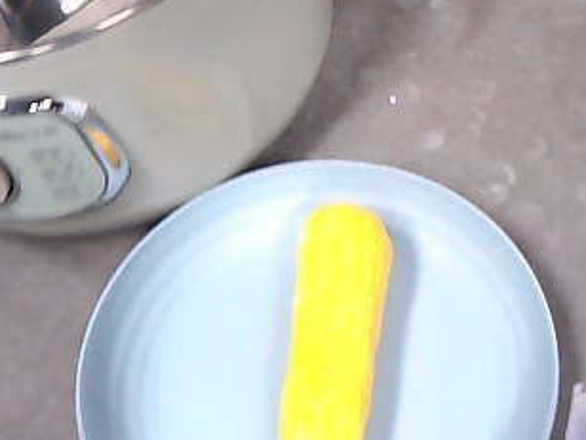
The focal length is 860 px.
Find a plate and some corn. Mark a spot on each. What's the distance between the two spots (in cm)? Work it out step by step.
Plate: at (174, 381), depth ≈ 38.2 cm
Corn: at (335, 351), depth ≈ 33.8 cm
Difference across the image ≈ 7.2 cm
Depth difference = 38.2 − 33.8 = 4.4 cm
Total distance = √(difference across the image² + depth difference²) = √(7.2² + 4.4²) = 8.4 cm
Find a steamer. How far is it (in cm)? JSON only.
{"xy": [193, 77], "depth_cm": 35.4}
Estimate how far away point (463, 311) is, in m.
0.375
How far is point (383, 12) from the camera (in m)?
0.483
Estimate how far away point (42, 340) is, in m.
0.412
